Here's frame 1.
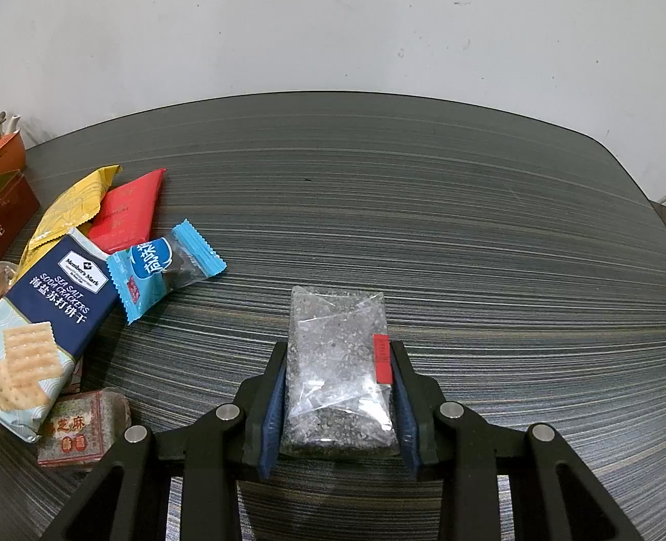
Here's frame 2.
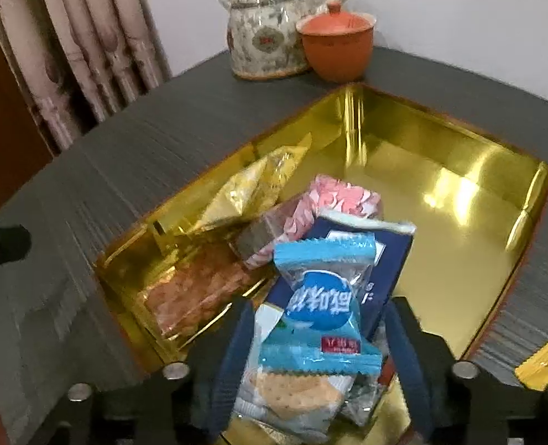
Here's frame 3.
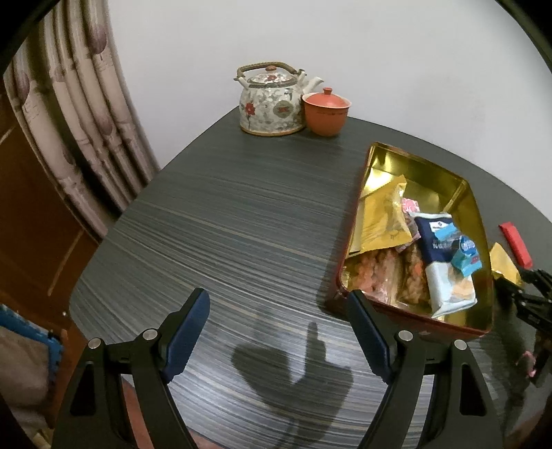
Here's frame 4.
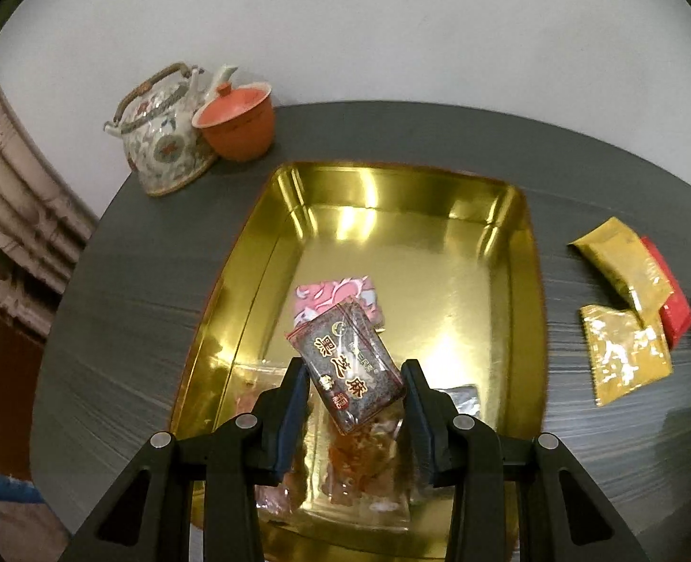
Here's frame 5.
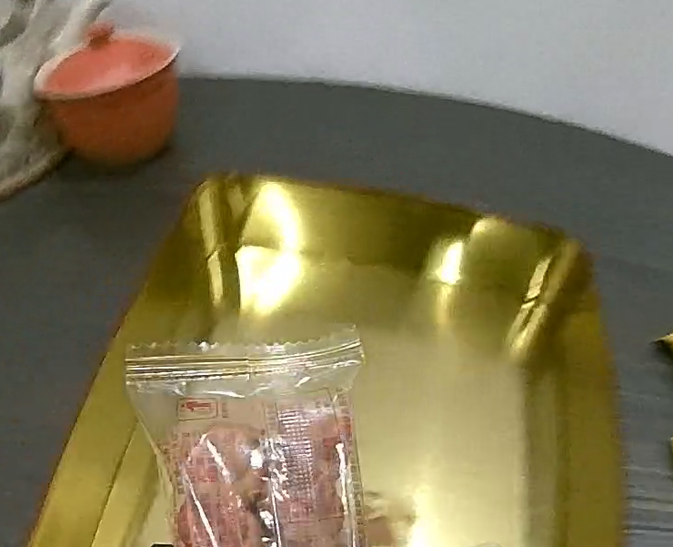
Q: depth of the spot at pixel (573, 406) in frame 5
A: Close to 21.8 cm.
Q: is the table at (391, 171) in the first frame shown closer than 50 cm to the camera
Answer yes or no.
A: yes
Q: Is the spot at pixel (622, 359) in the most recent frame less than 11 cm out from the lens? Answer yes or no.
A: no
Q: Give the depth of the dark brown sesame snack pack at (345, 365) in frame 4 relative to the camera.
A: Somewhere near 10.9 cm.
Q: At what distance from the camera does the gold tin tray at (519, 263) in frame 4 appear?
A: 16.7 cm or so.
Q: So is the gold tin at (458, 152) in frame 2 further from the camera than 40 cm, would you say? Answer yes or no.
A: no
